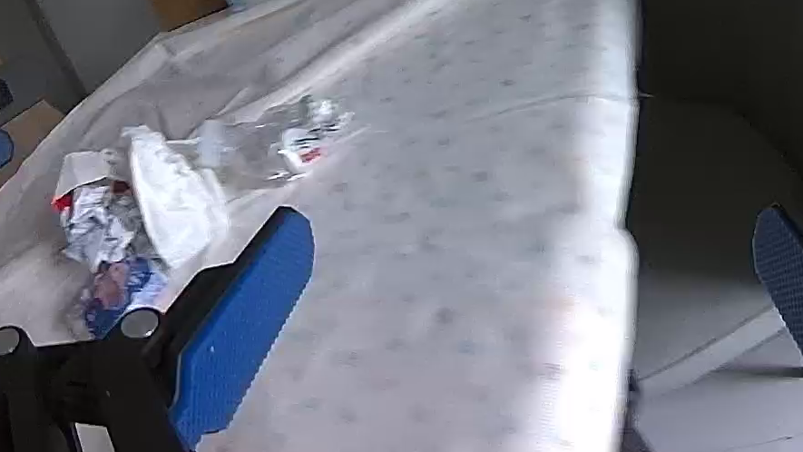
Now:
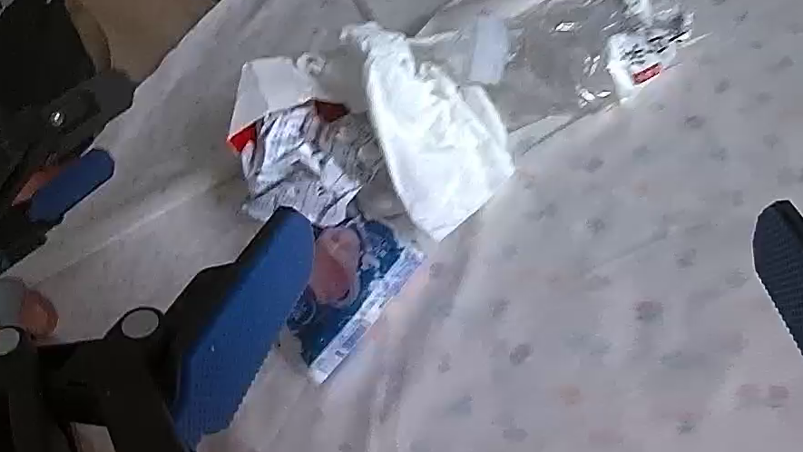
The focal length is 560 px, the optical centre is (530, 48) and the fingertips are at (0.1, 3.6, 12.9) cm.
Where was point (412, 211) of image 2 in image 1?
[157, 248]
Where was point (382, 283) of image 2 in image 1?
[139, 294]
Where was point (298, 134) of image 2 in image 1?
[97, 201]
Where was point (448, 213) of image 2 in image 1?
[181, 250]
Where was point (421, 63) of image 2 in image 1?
[171, 153]
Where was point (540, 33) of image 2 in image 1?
[247, 130]
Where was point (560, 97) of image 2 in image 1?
[261, 174]
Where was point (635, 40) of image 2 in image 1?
[301, 131]
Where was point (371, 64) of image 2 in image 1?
[133, 152]
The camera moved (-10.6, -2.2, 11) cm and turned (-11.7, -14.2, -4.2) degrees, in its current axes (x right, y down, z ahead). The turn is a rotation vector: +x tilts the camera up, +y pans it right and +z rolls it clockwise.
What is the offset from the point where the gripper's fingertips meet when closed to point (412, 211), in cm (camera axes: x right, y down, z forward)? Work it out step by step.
Same point in image 1: (157, 248)
Lens distortion: too large to triangulate
Depth ≈ 21.5 cm
Right of the camera ≈ -4.8 cm
Down from the camera ≈ 6.5 cm
Offset = (right, down, depth) − fingertips = (-4.8, 6.5, 21.5) − (0.1, 3.6, 12.9) = (-4.9, 2.9, 8.6) cm
Is that point where the fingertips would close? no
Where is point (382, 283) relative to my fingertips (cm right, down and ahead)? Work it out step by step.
Same point in image 1: (139, 294)
Lens distortion: too large to triangulate
Depth ≈ 20.2 cm
Right of the camera ≈ -5.9 cm
Down from the camera ≈ 9.3 cm
Offset = (right, down, depth) − fingertips = (-5.9, 9.3, 20.2) − (0.1, 3.6, 12.9) = (-6.0, 5.7, 7.3) cm
Is that point where the fingertips would close? no
